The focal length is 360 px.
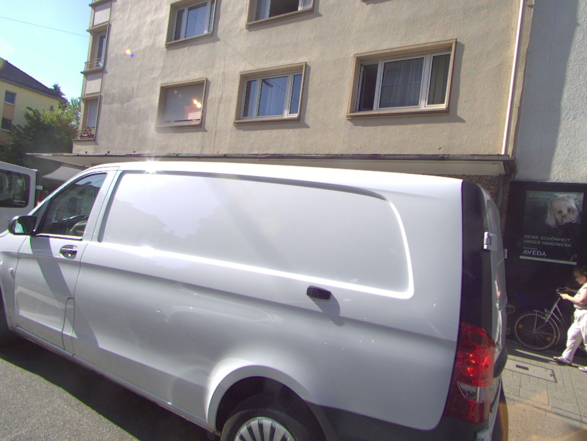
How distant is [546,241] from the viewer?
610cm

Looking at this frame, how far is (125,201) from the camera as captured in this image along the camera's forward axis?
2.81 metres

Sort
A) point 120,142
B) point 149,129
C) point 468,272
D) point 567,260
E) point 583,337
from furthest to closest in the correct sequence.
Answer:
point 120,142 > point 149,129 > point 567,260 > point 583,337 > point 468,272

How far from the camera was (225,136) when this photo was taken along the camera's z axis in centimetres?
1088

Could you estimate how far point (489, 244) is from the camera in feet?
4.52

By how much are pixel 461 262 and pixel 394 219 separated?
325mm

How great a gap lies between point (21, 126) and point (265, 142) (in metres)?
42.9

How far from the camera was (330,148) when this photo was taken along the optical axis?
8.83 m

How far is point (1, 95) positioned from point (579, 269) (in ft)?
165

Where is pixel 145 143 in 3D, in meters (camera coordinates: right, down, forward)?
(-5.17, -2.57, 13.09)

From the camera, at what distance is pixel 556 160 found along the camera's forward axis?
6199 mm

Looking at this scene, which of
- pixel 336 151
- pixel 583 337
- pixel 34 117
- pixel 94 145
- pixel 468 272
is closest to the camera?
pixel 468 272

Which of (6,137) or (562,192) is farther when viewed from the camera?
(6,137)

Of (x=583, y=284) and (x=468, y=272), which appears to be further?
(x=583, y=284)

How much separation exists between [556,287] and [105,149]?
1499 cm

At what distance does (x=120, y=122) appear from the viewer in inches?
554

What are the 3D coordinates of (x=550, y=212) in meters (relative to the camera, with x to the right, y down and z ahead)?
(4.53, -0.14, 6.16)

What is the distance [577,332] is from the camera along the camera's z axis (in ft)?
17.2

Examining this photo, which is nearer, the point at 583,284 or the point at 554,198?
the point at 583,284

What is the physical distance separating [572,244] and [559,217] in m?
0.50

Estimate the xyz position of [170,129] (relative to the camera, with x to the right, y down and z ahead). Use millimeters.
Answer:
(-4067, -2903, 12331)

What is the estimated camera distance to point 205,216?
2.34 metres

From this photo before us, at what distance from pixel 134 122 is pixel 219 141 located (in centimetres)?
458
